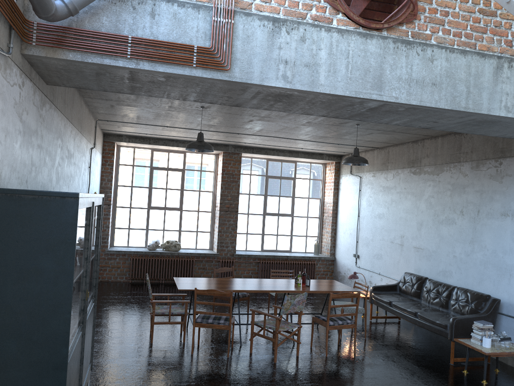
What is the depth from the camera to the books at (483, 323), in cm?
655.7
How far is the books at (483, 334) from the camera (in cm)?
654.6
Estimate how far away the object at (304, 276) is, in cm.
798.8
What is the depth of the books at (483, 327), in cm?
654.4
